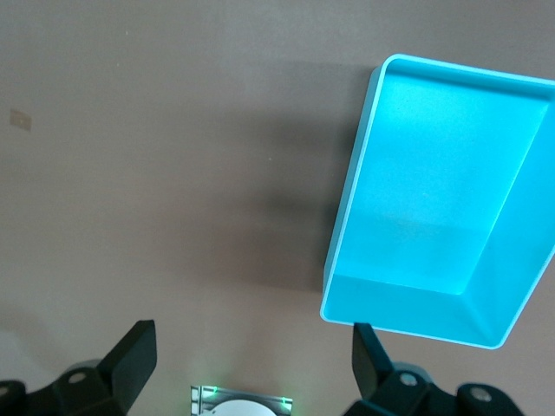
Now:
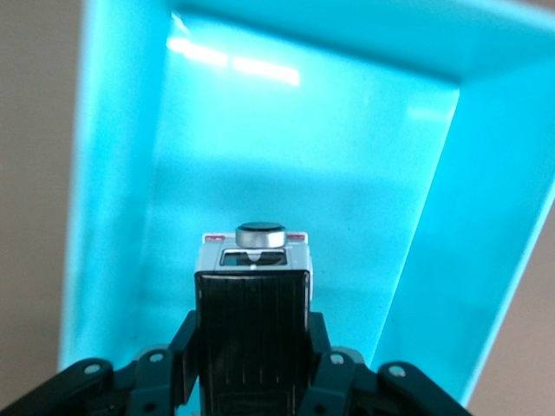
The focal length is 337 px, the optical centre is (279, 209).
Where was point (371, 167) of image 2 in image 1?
[483, 153]
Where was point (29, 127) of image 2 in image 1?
[291, 137]
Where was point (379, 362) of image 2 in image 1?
[478, 272]
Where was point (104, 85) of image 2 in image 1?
[369, 131]
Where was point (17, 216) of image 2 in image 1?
[279, 184]
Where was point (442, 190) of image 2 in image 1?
[531, 167]
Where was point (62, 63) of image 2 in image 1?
[311, 103]
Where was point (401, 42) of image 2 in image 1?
[511, 85]
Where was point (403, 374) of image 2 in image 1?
on the gripper
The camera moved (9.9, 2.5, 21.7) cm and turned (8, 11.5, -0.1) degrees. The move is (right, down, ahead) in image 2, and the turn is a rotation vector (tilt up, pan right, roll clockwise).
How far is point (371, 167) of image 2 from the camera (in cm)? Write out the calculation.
Match in image 1: (483, 153)
Lens distortion: small
With the camera's turn undone = (483, 153) rotated by (-8, -11.5, 0.1) degrees = (398, 204)
Shift in y = 204 − 167 = 37 px
Pixels from centre = 204 − 209 = -5 px
Depth = (focal length × move down − pixels from centre × move ahead) / shift = (337 × 2.5 − (-5) × 21.7) / 37 = (842.5 − (-108.5)) / 37 = 951 / 37 = 25.7 cm
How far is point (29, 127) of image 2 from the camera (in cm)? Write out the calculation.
Match in image 1: (291, 137)
Lens distortion: small
With the camera's turn undone = (291, 137) rotated by (-8, -11.5, 0.1) degrees = (223, 185)
Shift in x = 223 − 29 = 194 px
Pixels from centre = 223 − 279 = -56 px
Depth = (focal length × move right − pixels from centre × move ahead) / shift = (337 × 9.9 − (-56) × 21.7) / 194 = (3336.3 − (-1215.2)) / 194 = 4551.5 / 194 = 23.5 cm
